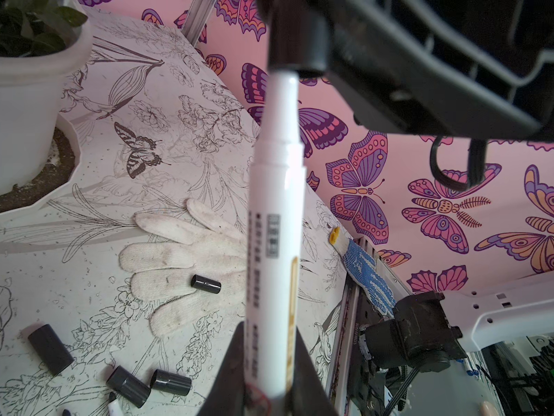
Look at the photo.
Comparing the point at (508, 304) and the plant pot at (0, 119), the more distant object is the point at (508, 304).
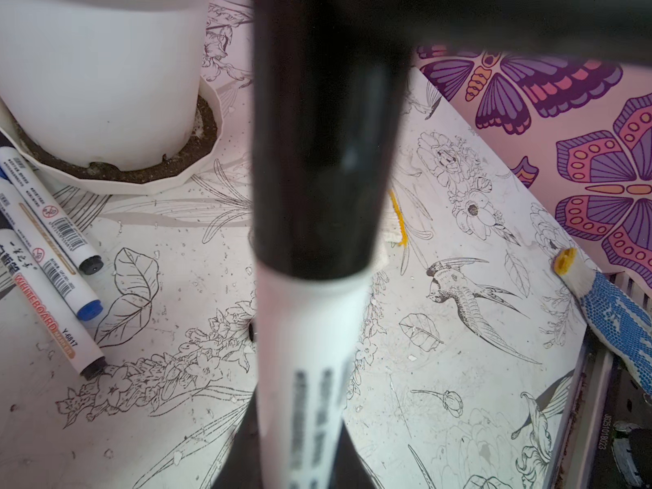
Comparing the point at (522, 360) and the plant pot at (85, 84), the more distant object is the point at (522, 360).
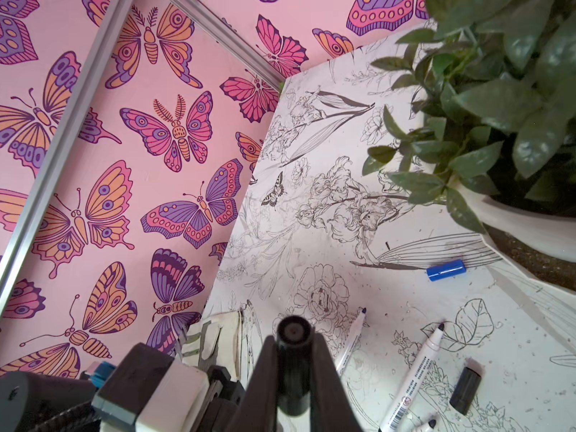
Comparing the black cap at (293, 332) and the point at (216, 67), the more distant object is the point at (216, 67).
